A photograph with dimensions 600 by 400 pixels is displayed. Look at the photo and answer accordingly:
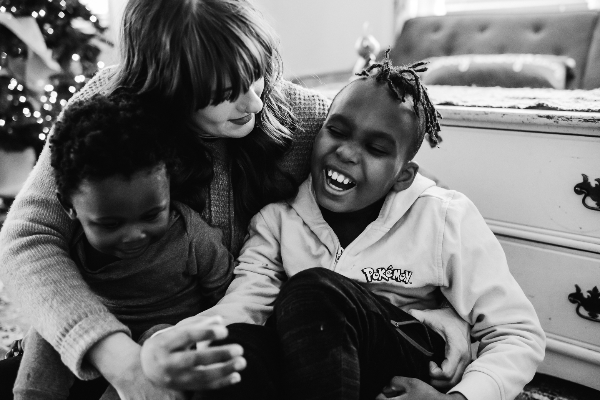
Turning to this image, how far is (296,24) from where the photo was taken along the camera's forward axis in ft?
8.84

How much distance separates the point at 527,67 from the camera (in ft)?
5.95

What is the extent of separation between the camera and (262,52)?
760mm

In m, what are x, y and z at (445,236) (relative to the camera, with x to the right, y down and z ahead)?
(0.25, 0.06, 0.83)

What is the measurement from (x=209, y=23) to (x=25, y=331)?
1.16m

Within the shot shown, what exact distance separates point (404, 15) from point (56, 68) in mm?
1780

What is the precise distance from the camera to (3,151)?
2.35 meters

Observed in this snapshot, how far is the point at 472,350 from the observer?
128 centimetres

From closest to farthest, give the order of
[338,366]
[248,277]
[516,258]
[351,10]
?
[338,366], [248,277], [516,258], [351,10]

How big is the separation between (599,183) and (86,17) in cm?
211

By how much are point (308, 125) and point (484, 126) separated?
521mm

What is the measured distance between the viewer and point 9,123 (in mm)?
2170

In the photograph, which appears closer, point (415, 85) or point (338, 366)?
point (338, 366)

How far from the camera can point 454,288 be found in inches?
32.1

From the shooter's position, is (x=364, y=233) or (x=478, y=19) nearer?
(x=364, y=233)

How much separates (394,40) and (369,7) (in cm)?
27

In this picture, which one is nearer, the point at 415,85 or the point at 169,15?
the point at 169,15

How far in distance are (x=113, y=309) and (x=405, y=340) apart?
0.47 meters

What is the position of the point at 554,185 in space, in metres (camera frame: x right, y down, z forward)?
(0.61, -0.04, 1.17)

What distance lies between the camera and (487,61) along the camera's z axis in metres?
1.91

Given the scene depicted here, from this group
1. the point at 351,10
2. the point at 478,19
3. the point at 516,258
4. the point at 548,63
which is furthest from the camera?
the point at 351,10

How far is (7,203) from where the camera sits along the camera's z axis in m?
2.44

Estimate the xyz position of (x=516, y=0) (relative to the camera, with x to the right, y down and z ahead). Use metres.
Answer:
(1.04, -0.96, 2.34)
